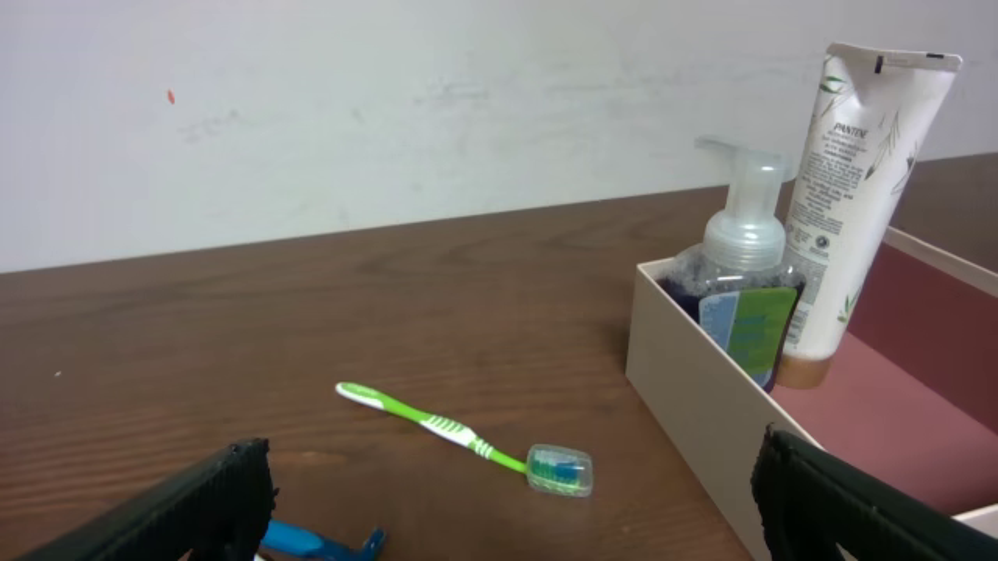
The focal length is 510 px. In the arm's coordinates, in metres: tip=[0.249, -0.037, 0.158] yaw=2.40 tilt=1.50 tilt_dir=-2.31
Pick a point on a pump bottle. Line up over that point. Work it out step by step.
Pump bottle: at (746, 273)
Going straight down, the gripper lands: below the picture
Error right in the picture ≈ 0.132 m
Error up in the picture ≈ 0.174 m
Picture right, in the arm's axes = (cos(yaw), sin(yaw)) = (cos(2.40), sin(2.40)) = (-0.737, 0.675)
Picture up, in the arm's axes = (-sin(yaw), cos(yaw)) = (-0.675, -0.737)
Move = error right · picture right + error up · picture up = 0.132 · (-0.737, 0.675) + 0.174 · (-0.675, -0.737) = (-0.215, -0.039) m
Goal = tip + move = (0.249, -0.037) + (-0.215, -0.039) = (0.034, -0.076) m
Length of the move = √((-0.215)² + (-0.039)²) = 0.219 m
Lined up to begin with (within 0.02 m)? 0.219 ≥ 0.02, so no
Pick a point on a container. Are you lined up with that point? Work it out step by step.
Container: at (696, 396)
Going straight down, the gripper lands: below the picture
Error right in the picture ≈ 0.101 m
Error up in the picture ≈ 0.135 m
Picture right, in the arm's axes = (cos(yaw), sin(yaw)) = (cos(2.40), sin(2.40)) = (-0.737, 0.675)
Picture up, in the arm's axes = (-sin(yaw), cos(yaw)) = (-0.675, -0.737)
Move = error right · picture right + error up · picture up = 0.101 · (-0.737, 0.675) + 0.135 · (-0.675, -0.737) = (-0.166, -0.031) m
Goal = tip + move = (0.249, -0.037) + (-0.166, -0.031) = (0.083, -0.068) m
Length of the move = √((-0.166)² + (-0.031)²) = 0.169 m
Lined up (within 0.02 m)? 0.169 ≥ 0.02, so no
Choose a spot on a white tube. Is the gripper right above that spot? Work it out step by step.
White tube: at (850, 186)
Going straight down, the gripper lands: below the picture
Error right in the picture ≈ 0.190 m
Error up in the picture ≈ 0.196 m
Picture right, in the arm's axes = (cos(yaw), sin(yaw)) = (cos(2.40), sin(2.40)) = (-0.737, 0.675)
Picture up, in the arm's axes = (-sin(yaw), cos(yaw)) = (-0.675, -0.737)
Move = error right · picture right + error up · picture up = 0.190 · (-0.737, 0.675) + 0.196 · (-0.675, -0.737) = (-0.272, -0.016) m
Goal = tip + move = (0.249, -0.037) + (-0.272, -0.016) = (-0.023, -0.053) m
Length of the move = √((-0.272)² + (-0.016)²) = 0.272 m
Lined up (within 0.02 m)? 0.272 ≥ 0.02, so no
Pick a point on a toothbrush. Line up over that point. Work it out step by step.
Toothbrush: at (452, 432)
Going straight down, the gripper lands: below the picture
Error right in the picture ≈ -0.033 m
Error up in the picture ≈ 0.159 m
Picture right, in the arm's axes = (cos(yaw), sin(yaw)) = (cos(2.40), sin(2.40)) = (-0.737, 0.675)
Picture up, in the arm's axes = (-sin(yaw), cos(yaw)) = (-0.675, -0.737)
Move = error right · picture right + error up · picture up = -0.033 · (-0.737, 0.675) + 0.159 · (-0.675, -0.737) = (-0.083, -0.139) m
Goal = tip + move = (0.249, -0.037) + (-0.083, -0.139) = (0.166, -0.176) m
Length of the move = √((-0.083)² + (-0.139)²) = 0.162 m
Lined up to begin with (within 0.02 m)? 0.162 ≥ 0.02, so no
